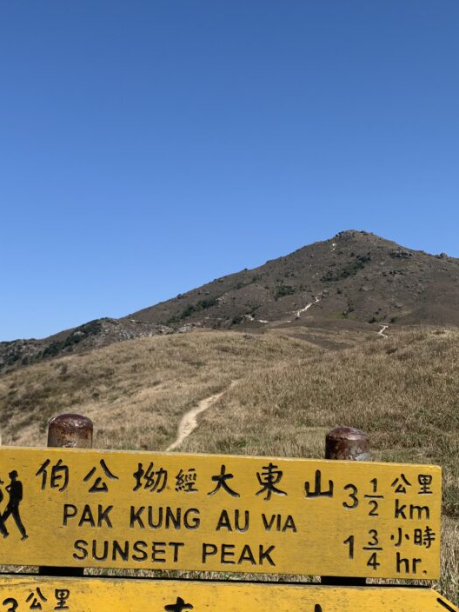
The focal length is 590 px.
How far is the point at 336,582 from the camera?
2079 mm

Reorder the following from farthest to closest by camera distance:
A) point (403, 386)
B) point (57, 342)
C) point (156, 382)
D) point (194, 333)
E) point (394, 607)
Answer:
1. point (57, 342)
2. point (194, 333)
3. point (156, 382)
4. point (403, 386)
5. point (394, 607)

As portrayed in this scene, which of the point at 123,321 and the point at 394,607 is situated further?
the point at 123,321

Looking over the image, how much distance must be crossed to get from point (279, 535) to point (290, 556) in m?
0.08

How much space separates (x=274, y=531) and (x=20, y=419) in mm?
27777

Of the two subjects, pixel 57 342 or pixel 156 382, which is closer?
pixel 156 382

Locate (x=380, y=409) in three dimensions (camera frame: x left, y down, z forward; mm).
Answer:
(-3445, 2404, 13518)

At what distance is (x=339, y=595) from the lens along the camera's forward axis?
200cm

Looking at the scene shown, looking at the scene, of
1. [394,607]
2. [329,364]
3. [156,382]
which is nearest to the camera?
[394,607]

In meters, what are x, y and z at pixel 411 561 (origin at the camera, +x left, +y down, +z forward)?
(-0.64, 0.91, 2.06)

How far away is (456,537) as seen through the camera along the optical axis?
5551 millimetres

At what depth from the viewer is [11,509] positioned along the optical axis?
6.55ft

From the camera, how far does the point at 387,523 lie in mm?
2079

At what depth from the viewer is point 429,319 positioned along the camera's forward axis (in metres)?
69.1

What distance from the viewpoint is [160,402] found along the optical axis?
69.5 feet

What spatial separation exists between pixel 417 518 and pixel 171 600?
3.02ft

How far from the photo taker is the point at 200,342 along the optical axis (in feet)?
124

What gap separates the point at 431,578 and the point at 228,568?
28.3 inches

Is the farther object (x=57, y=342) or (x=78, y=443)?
(x=57, y=342)

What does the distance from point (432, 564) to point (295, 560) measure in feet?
1.61

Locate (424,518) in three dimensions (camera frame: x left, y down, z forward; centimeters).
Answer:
(-70, 77, 210)

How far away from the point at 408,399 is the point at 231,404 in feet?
20.1

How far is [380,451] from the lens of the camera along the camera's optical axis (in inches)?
434
